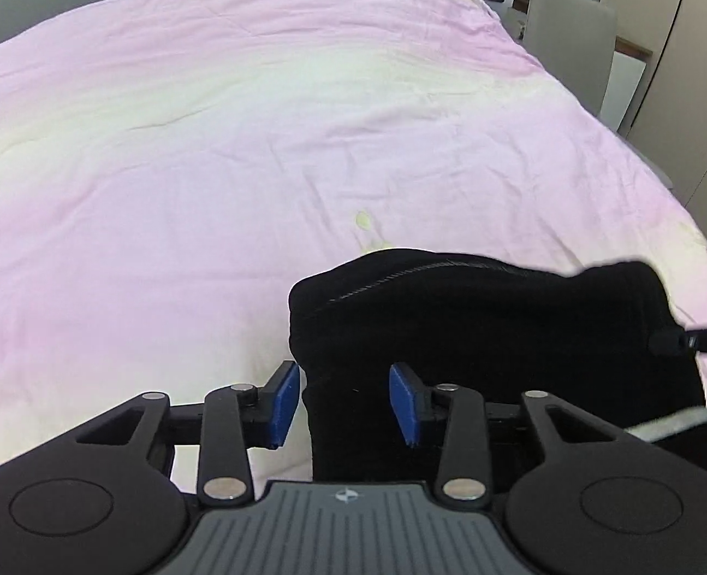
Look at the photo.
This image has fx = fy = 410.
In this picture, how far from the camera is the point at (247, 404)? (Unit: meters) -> 0.101 meters
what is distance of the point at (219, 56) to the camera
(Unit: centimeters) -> 54.0 centimeters
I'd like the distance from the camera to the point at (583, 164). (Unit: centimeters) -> 50.9 centimeters
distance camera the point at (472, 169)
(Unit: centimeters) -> 46.8 centimeters
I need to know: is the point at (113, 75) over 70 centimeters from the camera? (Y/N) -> N
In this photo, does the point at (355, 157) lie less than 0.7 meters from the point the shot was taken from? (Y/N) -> Y
